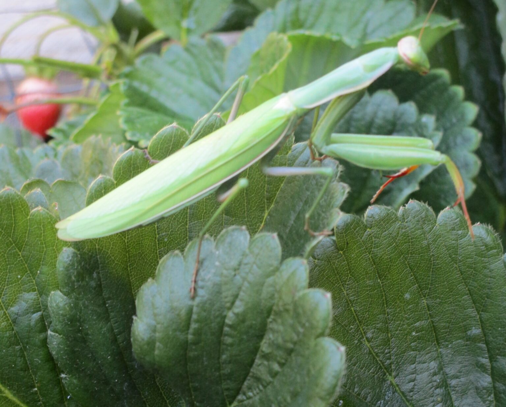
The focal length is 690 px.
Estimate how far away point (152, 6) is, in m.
0.19
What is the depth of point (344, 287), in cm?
11.2
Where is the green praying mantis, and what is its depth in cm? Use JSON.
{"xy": [266, 142], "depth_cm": 11.9}
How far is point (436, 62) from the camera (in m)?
0.18
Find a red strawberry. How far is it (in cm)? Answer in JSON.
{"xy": [37, 112], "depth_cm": 24.5}
